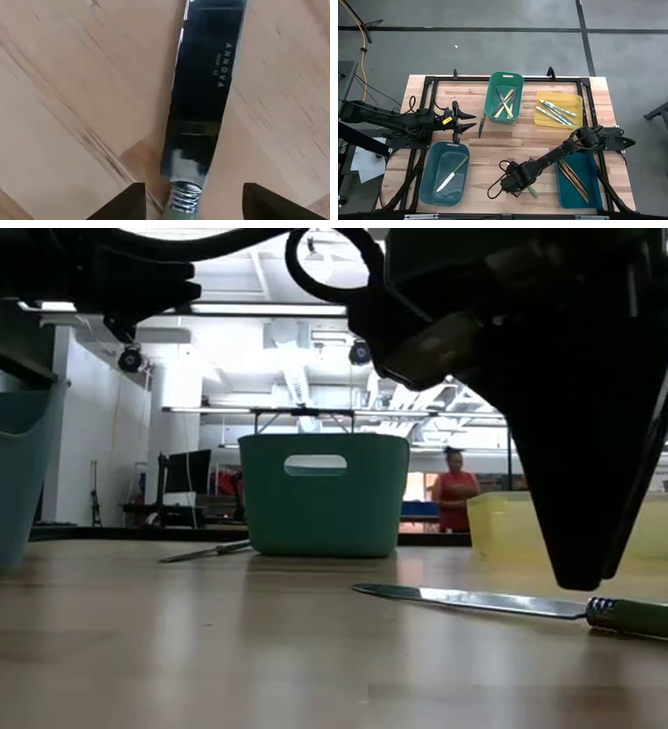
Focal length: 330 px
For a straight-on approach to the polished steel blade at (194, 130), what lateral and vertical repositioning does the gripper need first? Left by 0.001 m / up by 0.019 m
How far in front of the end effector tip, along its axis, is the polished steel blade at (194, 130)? Roughly 0.011 m
